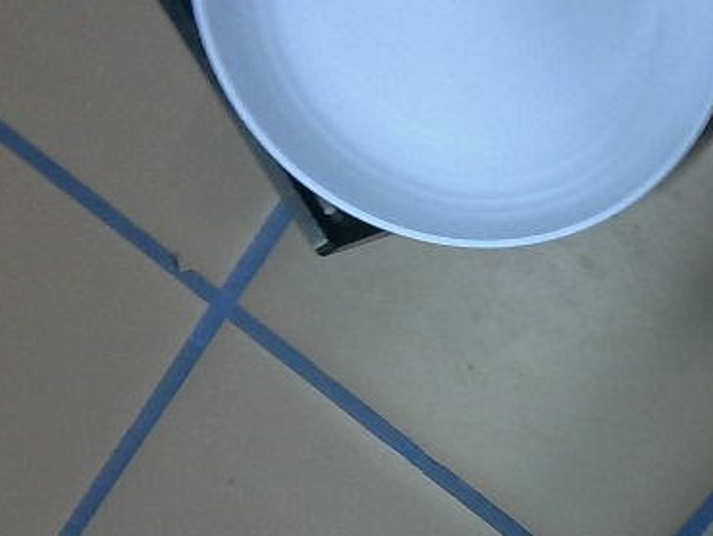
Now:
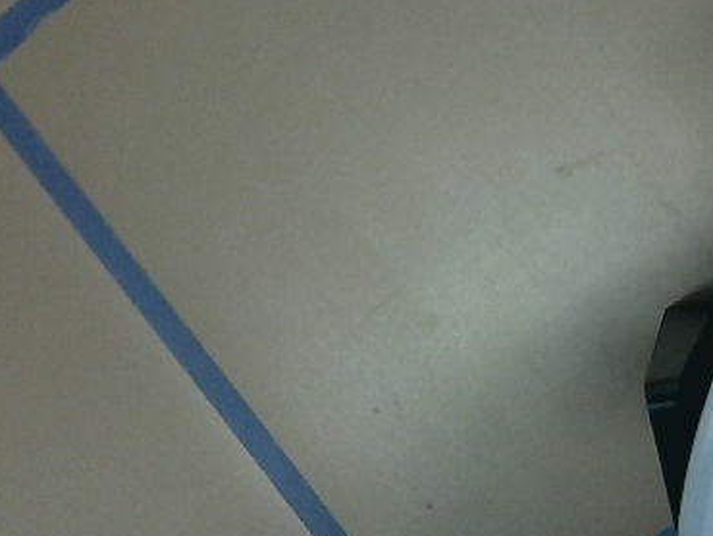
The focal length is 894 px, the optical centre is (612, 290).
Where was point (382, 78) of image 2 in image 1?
out of view
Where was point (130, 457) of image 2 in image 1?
[1, 218]
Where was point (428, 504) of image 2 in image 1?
[181, 183]
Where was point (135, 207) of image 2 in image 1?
out of view
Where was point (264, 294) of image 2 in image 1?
[44, 78]
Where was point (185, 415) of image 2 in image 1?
[24, 176]
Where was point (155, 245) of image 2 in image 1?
out of view
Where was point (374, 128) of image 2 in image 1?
out of view
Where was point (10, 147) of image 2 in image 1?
out of view
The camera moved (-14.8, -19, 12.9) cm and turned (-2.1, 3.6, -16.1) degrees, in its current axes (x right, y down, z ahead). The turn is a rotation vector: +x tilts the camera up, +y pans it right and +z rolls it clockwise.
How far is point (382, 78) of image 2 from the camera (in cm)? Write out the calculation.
Same point in image 1: out of view, so can't triangulate
Estimated depth ≈ 25.1 cm
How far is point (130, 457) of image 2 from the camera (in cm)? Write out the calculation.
Same point in image 1: (1, 218)
Lens distortion: small
With the camera's turn undone = (1, 218) rotated by (2.1, -3.6, 16.1) degrees = (-38, -3)
Shift in y = -3 - 457 = -460 px
Pixels from centre = -3 - 290 = -293 px
Depth = (focal length * move down - pixels from centre * move ahead) / shift = (894 * (-19) - (-293) * 12.9) / (-460) = (-16986 - (-3779.7)) / (-460) = -13206.3 / (-460) = 28.7 cm
